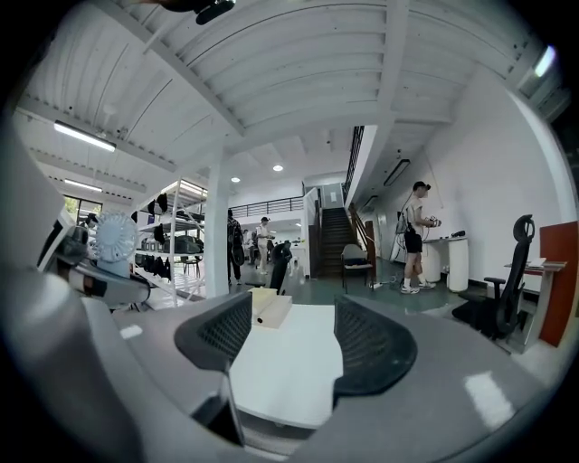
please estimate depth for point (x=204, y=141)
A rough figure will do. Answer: Roughly 1.9 m.
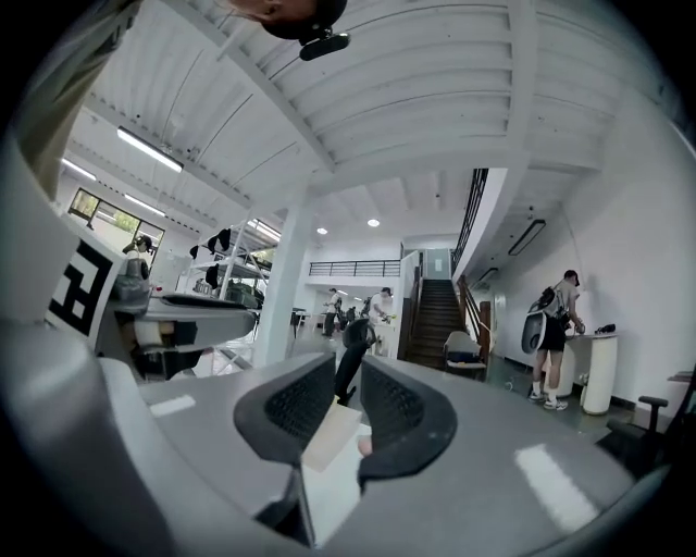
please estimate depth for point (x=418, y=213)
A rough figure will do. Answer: Roughly 5.7 m.
